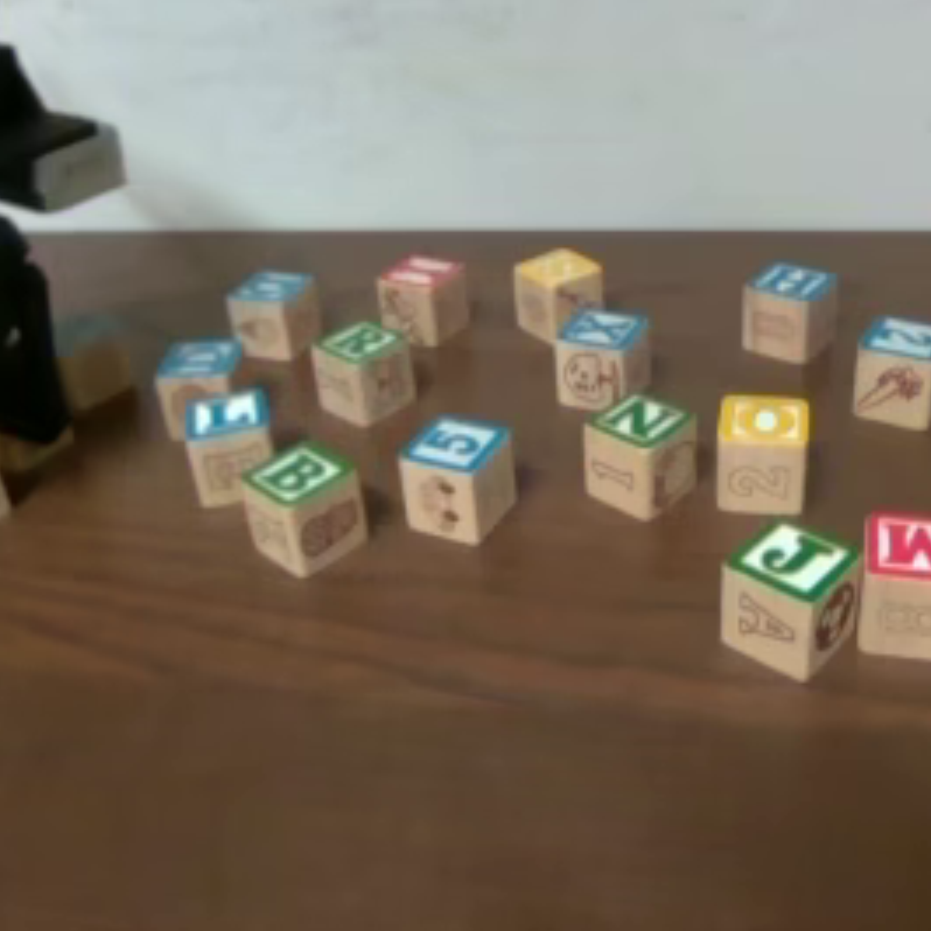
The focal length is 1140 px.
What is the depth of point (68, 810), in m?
0.31
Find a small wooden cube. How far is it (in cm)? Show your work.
Pixel: (789, 572)
Edges: (722, 573), (855, 626)
Span in the image = sqrt((855 - 722)^2 + (626 - 573)^2) = 143 px
Physical span: about 4.2 cm
Depth = focal length * physical span / span in the image = 1140 * 4.2 / 143 = 33.5 cm
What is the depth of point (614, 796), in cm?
30.0
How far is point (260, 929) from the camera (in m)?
0.28
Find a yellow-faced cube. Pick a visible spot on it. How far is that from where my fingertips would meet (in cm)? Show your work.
Where the fingertips would meet: at (507, 839), depth: about 9.5 cm
Yellow-faced cube: at (768, 421), depth: about 39.2 cm
Forward = object depth - fingertip depth = 39.2 - 9.5 = 29.7 cm
Right of the fingertips: about 8.9 cm
Down from the fingertips: about -3.5 cm
Distance = sqrt(forward^2 + right^2 + down^2) = sqrt(29.7^2 + 8.9^2 + (-3.5)^2) = 31.2 cm
